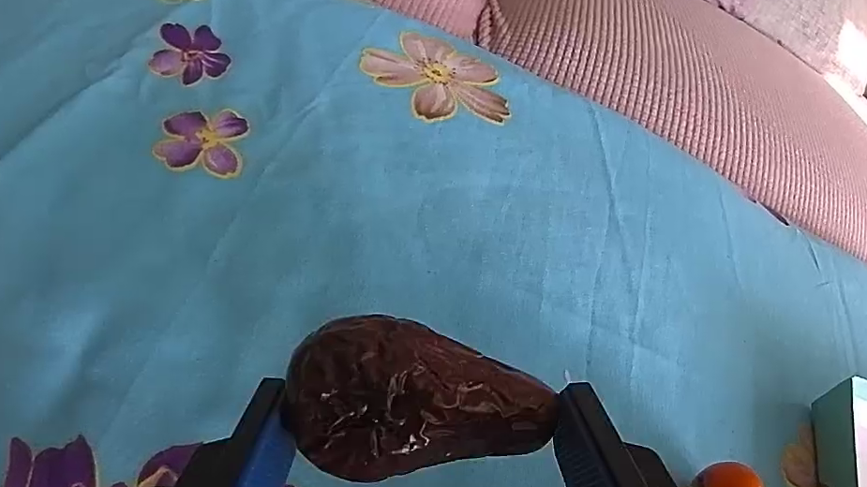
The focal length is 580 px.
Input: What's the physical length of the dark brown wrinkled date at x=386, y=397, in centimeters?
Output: approx. 4.6cm
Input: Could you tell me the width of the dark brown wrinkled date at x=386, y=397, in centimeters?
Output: approx. 2.9cm
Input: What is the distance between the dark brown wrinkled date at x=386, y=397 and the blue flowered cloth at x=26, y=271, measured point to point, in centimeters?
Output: approx. 15.1cm
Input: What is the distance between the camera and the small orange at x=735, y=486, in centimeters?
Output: approx. 17.9cm
